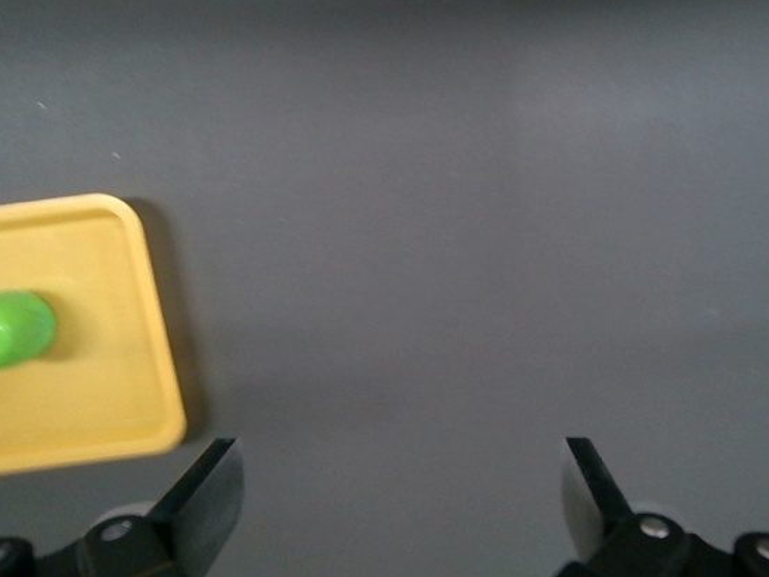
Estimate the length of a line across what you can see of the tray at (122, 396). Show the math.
Actual size ≈ 26.4 cm
Edge pixels: (49, 199), (82, 462)
Size in pixels = √((82 − 49)² + (462 − 199)²) = 265 px
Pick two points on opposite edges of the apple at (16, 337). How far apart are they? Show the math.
Actual size ≈ 7.2 cm
Edge pixels: (16, 291), (16, 364)
Size in pixels = 364 − 291 = 73 px
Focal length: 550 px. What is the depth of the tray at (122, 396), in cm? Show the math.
Depth = focal length × actual size ÷ size in pixels = 550 × 26.4 ÷ 265 = 54.8 cm
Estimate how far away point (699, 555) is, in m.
0.10
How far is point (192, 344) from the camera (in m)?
0.56
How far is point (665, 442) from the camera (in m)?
0.60
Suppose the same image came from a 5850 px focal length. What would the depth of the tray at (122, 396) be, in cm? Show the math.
Depth = focal length × actual size ÷ size in pixels = 5850 × 26.4 ÷ 265 = 582.8 cm
